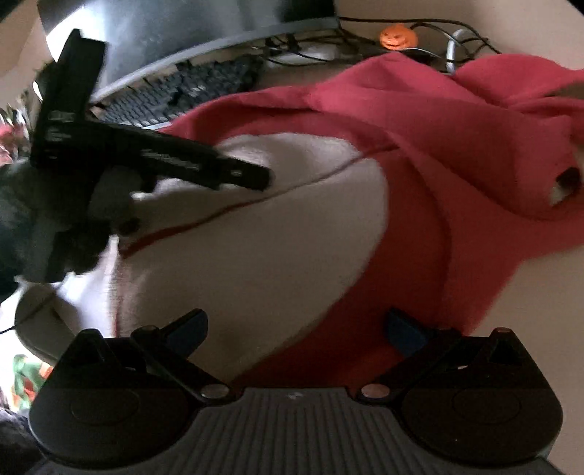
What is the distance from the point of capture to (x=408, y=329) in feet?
0.329

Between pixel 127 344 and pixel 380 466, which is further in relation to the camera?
pixel 127 344

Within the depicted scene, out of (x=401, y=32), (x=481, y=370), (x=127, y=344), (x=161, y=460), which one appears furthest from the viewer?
(x=401, y=32)

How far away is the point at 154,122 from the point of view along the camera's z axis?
0.971ft

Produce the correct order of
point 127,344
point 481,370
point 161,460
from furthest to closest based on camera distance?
1. point 127,344
2. point 481,370
3. point 161,460

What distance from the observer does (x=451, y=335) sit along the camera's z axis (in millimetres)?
79

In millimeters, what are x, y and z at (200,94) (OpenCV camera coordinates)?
(-124, -200, 295)

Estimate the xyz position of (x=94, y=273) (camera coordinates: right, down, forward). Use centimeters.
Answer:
(-19.7, 2.2, 21.4)

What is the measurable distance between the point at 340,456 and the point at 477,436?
2.8 centimetres

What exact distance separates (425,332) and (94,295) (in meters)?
0.257

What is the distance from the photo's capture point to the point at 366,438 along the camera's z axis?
4.1cm

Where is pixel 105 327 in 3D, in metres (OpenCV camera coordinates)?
(-0.155, 0.063, 0.177)

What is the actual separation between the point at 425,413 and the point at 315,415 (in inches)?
0.91

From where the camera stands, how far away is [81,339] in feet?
0.216

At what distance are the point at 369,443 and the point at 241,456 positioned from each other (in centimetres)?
2.3

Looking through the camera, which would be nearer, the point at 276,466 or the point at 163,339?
the point at 276,466

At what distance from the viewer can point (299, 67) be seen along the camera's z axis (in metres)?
0.309

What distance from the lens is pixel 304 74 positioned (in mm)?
300

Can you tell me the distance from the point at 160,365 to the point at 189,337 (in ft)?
0.134

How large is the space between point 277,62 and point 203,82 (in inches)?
4.14

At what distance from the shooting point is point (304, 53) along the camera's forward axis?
0.302 m

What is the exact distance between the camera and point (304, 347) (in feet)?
0.422

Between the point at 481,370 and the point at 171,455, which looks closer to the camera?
the point at 171,455
